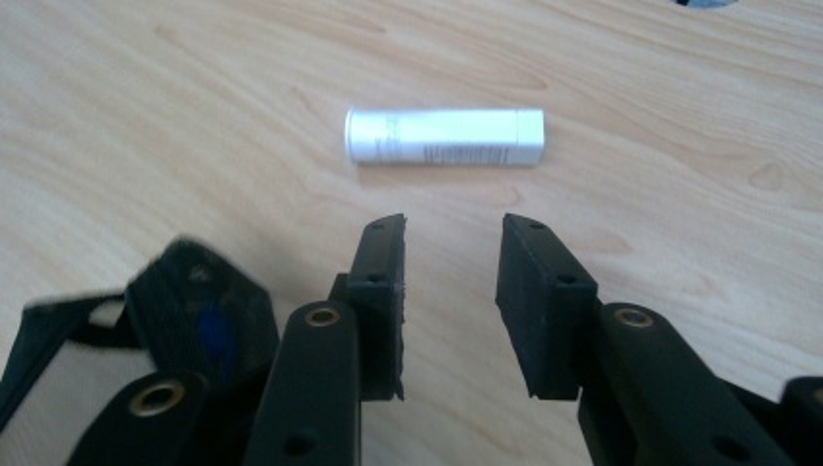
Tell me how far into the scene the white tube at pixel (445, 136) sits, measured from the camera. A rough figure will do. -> 19 centimetres.
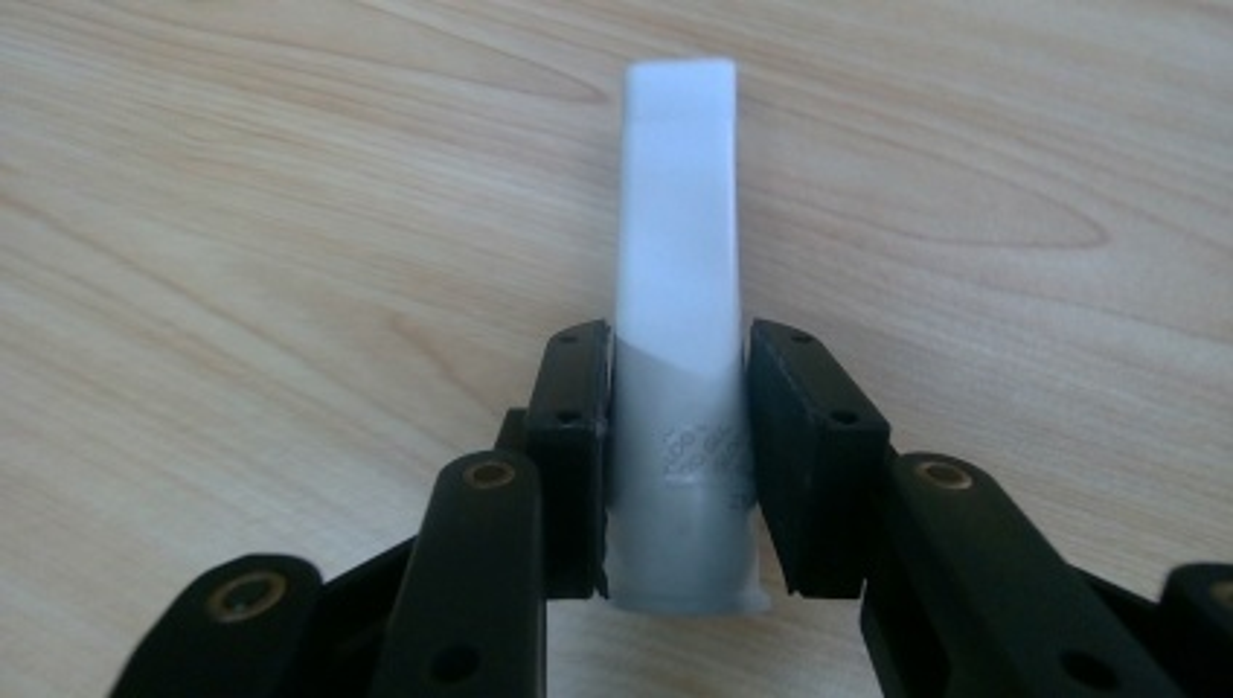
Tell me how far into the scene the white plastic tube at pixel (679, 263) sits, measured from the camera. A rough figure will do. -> 10 centimetres.
